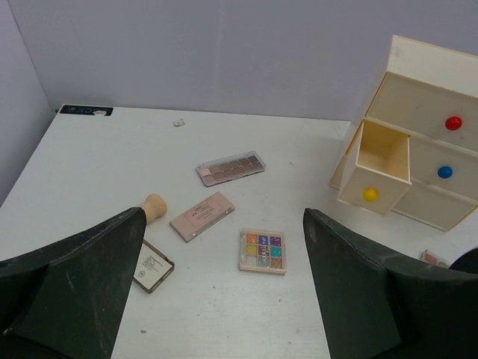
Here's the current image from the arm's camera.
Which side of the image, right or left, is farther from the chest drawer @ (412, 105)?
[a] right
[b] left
[b]
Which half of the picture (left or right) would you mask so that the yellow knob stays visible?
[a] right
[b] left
[b]
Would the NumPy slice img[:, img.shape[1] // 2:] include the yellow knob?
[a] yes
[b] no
[a]
